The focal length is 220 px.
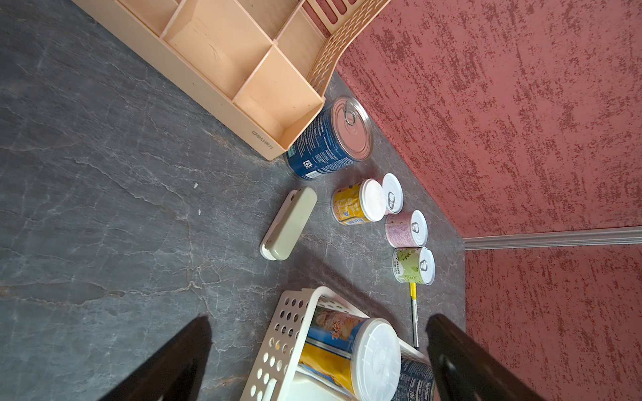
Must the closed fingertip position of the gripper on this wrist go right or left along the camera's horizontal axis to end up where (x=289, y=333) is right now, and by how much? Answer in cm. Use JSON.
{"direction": "left", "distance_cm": 3.3}

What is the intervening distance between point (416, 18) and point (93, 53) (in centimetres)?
46.9

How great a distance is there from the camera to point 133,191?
8.69 inches

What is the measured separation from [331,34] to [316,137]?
0.943 ft

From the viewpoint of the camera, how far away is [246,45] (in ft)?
0.844

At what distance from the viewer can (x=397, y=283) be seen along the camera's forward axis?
509mm

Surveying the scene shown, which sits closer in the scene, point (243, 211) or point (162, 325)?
point (162, 325)

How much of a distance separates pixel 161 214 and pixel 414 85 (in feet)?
1.719

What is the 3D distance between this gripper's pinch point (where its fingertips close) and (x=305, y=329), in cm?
15.4

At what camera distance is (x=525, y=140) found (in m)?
0.517

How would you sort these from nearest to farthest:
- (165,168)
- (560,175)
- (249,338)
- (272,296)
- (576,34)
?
(165,168), (249,338), (272,296), (576,34), (560,175)

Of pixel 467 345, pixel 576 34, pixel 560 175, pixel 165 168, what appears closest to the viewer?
pixel 467 345

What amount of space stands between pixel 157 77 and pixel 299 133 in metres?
0.169

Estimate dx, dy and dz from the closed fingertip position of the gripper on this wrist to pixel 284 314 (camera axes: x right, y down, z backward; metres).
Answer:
(-0.042, 0.083, -0.180)

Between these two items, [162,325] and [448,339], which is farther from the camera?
[162,325]

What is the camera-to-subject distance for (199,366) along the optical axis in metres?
0.087

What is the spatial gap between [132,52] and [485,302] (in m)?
1.068

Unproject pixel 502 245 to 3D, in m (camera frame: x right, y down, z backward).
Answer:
(0.673, 0.159, -0.824)

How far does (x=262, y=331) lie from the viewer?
0.926 ft

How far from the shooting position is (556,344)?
0.626m

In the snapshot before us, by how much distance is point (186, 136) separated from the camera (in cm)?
26.2

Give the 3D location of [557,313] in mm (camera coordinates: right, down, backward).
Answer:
(698, 313, -654)

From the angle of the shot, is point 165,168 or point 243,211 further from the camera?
point 243,211

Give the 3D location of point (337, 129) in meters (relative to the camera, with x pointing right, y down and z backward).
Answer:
(0.024, -0.083, -0.285)

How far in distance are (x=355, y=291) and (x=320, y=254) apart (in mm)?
107

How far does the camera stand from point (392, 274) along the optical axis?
1.651 ft

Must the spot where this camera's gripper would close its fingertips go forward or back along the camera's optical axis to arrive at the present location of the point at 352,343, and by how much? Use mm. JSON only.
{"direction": "forward", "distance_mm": 105}
